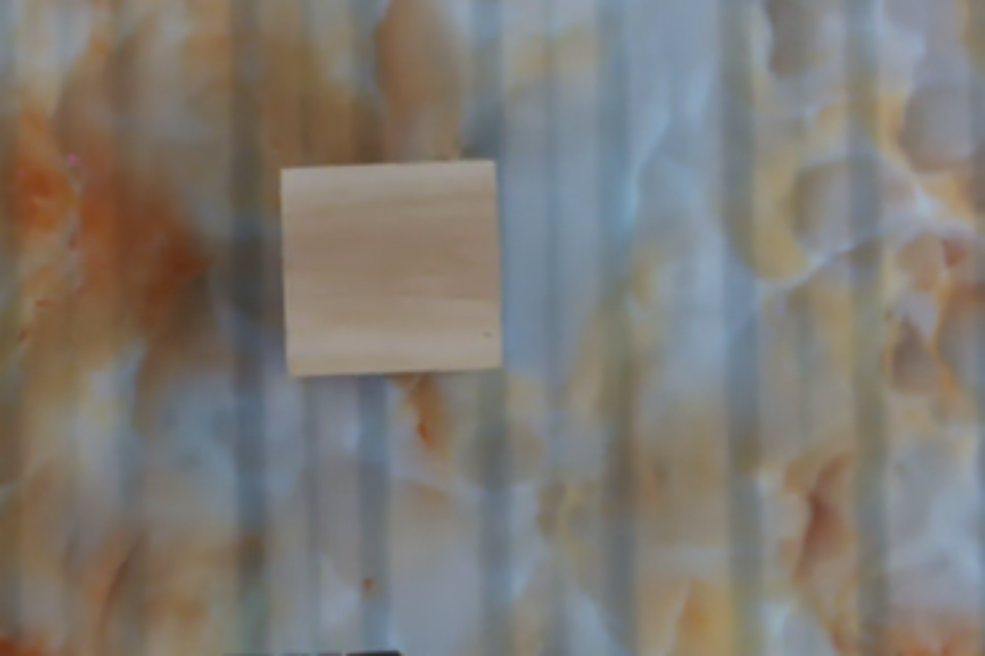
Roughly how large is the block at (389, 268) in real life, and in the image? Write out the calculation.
Physical size ≈ 6.0 cm
Endpoints: (286, 272), (500, 265)
Size in pixels = sqrt((500 - 286)^2 + (272 - 265)^2) = 214 px
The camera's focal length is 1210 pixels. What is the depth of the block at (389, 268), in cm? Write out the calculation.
Depth = focal length * physical size / size in pixels = 1210 * 6.0 / 214 = 33.9 cm
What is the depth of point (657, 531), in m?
0.393
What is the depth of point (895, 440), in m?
0.392
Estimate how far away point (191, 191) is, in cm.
39.7
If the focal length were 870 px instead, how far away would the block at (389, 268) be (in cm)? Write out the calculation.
Depth = focal length * physical size / size in pixels = 870 * 6.0 / 214 = 24.4 cm
